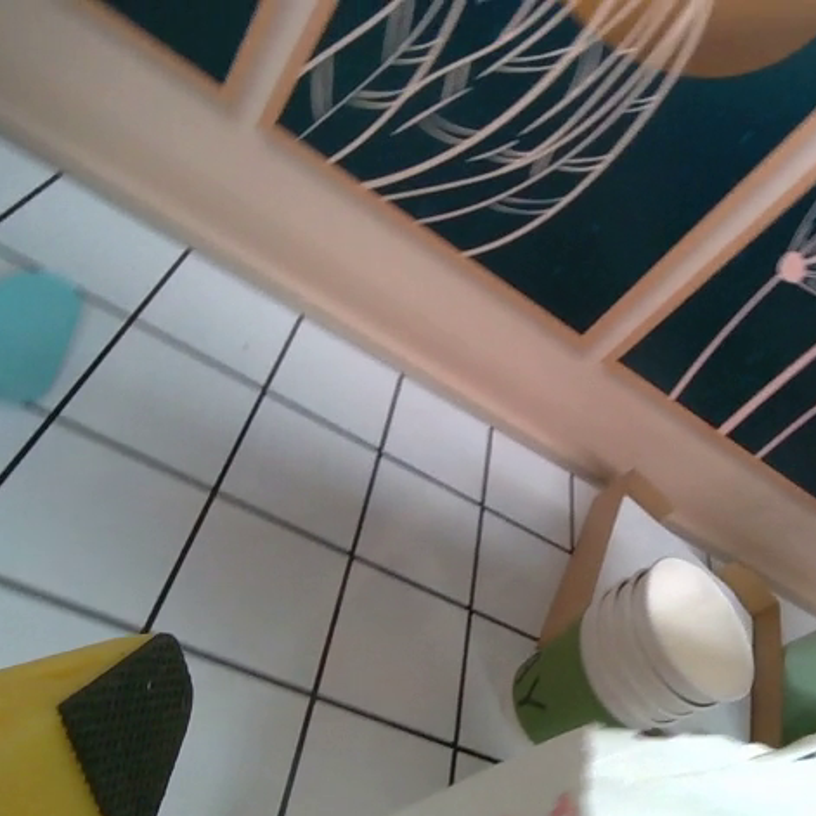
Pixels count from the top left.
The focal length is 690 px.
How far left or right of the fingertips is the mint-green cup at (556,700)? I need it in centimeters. right: 3 centimeters
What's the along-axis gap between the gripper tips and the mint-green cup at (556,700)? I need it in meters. approximately 0.24 meters
